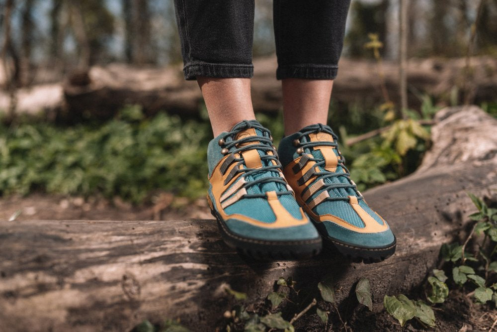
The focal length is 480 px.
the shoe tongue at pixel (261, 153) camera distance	690 millimeters.
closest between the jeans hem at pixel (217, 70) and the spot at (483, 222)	The jeans hem at pixel (217, 70).
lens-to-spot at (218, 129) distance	702 millimeters.
